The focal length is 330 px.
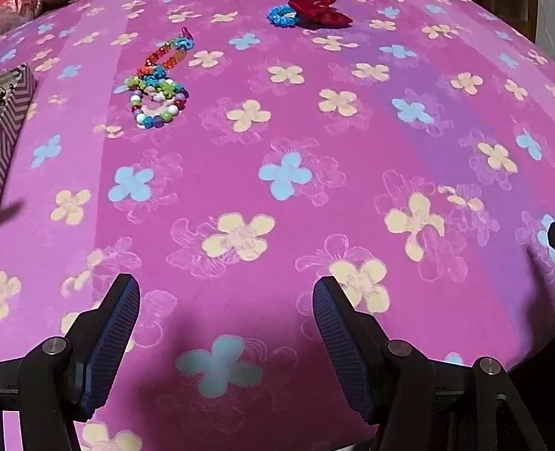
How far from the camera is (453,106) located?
0.932ft

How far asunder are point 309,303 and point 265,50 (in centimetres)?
28.6

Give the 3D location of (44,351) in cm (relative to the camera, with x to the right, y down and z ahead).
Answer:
(-5.6, 3.3, 6.4)

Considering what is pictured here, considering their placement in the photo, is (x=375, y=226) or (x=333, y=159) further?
(x=333, y=159)

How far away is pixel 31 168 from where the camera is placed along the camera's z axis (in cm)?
24.5

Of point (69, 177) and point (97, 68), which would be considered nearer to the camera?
point (69, 177)

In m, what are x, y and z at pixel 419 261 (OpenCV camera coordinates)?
(0.091, 0.023, 0.197)

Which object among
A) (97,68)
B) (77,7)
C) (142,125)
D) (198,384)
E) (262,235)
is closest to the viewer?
(198,384)

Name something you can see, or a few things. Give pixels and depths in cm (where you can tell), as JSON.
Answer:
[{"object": "beaded bracelets", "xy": [160, 95]}, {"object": "blue bead ring", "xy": [282, 15]}, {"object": "red bow", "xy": [319, 10], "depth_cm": 35.9}, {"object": "bedspread", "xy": [338, 174], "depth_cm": 23.6}]

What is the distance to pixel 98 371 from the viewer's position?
0.226 feet

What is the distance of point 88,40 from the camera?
39.5 centimetres

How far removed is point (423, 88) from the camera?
0.299 meters

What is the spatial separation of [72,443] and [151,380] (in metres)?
0.125

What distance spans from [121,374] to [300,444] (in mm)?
103

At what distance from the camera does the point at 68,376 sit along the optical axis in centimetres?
6.2

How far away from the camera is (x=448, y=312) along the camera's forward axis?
178mm

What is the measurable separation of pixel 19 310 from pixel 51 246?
0.055 m

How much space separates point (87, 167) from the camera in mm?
243
